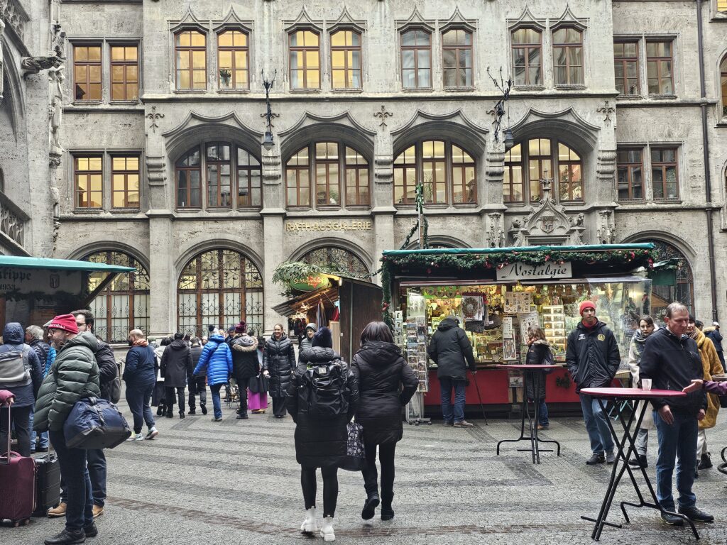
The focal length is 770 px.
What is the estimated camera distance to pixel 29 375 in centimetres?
998

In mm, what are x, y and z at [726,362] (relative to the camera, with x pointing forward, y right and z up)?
(23406, 10985, -2738)

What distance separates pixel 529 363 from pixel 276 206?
16.8 m

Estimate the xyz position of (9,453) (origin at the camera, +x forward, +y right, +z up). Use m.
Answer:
(7.29, -3.33, -1.71)

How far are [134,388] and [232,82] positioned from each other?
689 inches

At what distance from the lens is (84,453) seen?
21.6ft

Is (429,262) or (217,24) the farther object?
(217,24)

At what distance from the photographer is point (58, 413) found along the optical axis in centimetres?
644

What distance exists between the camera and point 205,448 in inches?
464

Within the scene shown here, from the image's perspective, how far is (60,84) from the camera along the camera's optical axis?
23.1m

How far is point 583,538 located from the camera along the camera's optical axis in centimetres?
640

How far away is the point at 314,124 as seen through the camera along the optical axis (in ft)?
90.3

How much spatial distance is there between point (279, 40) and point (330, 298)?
12.4 metres

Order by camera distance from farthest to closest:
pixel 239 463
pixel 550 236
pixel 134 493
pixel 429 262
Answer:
pixel 550 236 → pixel 429 262 → pixel 239 463 → pixel 134 493

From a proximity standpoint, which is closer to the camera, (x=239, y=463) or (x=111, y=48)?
(x=239, y=463)

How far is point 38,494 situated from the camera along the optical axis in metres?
7.33

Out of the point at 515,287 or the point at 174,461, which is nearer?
the point at 174,461

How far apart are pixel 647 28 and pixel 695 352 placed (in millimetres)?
25601

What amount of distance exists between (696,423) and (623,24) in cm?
2575

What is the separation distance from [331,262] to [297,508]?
2062 cm

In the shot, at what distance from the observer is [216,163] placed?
28.8 m

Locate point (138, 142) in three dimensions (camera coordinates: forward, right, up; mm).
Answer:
(28188, -8211, 4746)

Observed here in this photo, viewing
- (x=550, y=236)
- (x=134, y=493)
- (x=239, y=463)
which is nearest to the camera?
(x=134, y=493)
